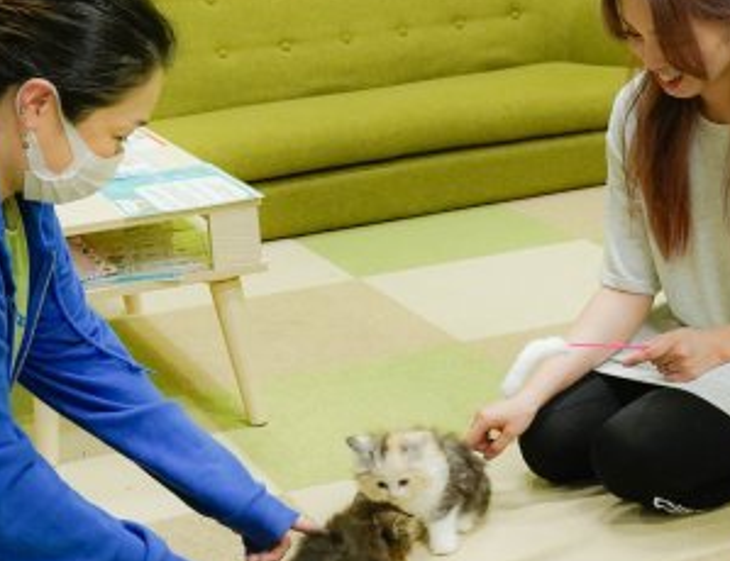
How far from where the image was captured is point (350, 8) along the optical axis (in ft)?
17.6

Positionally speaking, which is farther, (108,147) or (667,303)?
(667,303)

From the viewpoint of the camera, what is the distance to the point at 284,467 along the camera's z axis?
3129 mm

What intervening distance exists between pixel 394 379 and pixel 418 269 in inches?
34.3

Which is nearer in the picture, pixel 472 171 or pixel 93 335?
pixel 93 335

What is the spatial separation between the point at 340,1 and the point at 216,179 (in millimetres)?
1976

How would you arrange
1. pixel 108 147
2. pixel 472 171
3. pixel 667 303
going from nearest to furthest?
pixel 108 147
pixel 667 303
pixel 472 171

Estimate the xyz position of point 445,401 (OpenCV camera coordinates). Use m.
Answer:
(0.16, 0.24, 3.37)

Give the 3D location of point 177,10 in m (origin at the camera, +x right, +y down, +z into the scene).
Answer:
(-0.55, -0.79, 5.16)

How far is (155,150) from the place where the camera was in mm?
3874

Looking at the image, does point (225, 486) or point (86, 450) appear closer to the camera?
point (225, 486)

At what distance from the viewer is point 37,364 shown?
2505 millimetres

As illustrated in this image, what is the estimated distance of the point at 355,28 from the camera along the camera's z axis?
5.35 meters

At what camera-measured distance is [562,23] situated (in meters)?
5.53

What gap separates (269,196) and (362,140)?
0.31m

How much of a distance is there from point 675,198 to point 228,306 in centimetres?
100

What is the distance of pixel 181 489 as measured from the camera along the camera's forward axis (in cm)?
249

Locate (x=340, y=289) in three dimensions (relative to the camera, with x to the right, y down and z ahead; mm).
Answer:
(-59, 22, 4254)

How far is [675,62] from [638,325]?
581 millimetres

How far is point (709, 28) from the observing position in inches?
98.6

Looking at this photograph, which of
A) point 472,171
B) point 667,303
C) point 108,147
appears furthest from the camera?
point 472,171

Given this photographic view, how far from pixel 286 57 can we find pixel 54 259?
2.93 m

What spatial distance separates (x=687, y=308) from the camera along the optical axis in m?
2.86
